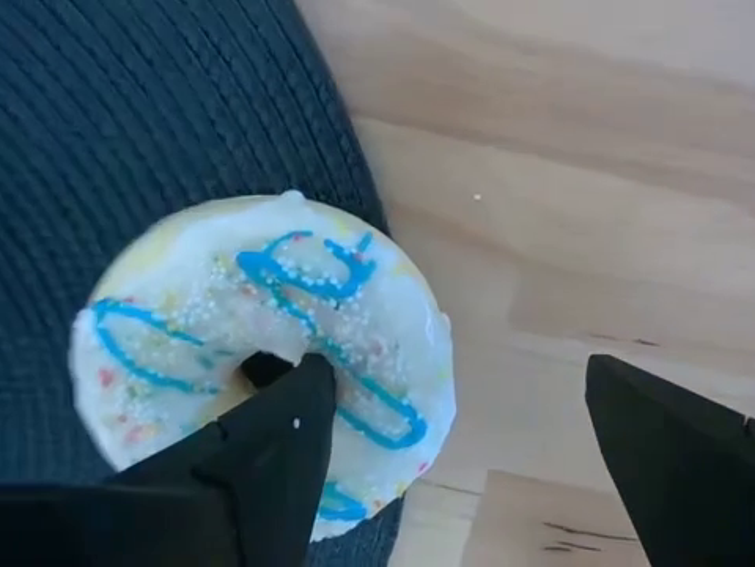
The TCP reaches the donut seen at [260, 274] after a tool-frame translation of 3.9 centimetres left, 2.5 centimetres up and 0.7 centimetres back.
